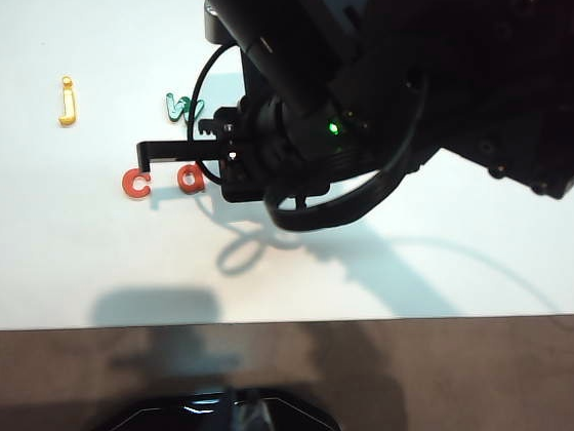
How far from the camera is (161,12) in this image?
0.427 meters

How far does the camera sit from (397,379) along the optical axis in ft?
3.753

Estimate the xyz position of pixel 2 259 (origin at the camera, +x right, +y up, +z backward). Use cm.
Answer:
(-21.5, -3.3, -35.3)

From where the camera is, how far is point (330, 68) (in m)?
0.163

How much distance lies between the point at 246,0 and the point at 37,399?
1.121 metres

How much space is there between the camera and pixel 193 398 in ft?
3.366

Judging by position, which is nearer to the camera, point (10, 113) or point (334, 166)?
point (334, 166)

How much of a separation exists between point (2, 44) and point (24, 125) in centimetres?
7.7

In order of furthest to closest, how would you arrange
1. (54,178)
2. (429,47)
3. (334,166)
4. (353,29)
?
(54,178) > (334,166) > (353,29) > (429,47)

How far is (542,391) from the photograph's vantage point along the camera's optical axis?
1192 millimetres

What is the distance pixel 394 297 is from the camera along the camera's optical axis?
395 mm

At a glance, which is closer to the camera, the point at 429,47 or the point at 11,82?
the point at 429,47

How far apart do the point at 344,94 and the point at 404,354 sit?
1.115 m

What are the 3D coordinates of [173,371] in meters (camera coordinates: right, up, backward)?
(-0.261, -0.361, -1.072)

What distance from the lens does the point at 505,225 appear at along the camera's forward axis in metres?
0.429

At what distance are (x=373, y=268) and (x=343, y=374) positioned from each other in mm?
805

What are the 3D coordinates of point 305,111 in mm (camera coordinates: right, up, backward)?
(7, 40, -178)

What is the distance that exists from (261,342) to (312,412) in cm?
19.5

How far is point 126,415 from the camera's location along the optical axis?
1.002m

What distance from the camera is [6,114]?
0.381m

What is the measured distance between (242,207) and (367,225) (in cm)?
11.0

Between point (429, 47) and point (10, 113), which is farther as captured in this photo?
point (10, 113)

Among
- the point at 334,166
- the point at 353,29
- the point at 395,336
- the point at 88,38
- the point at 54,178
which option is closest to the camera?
the point at 353,29
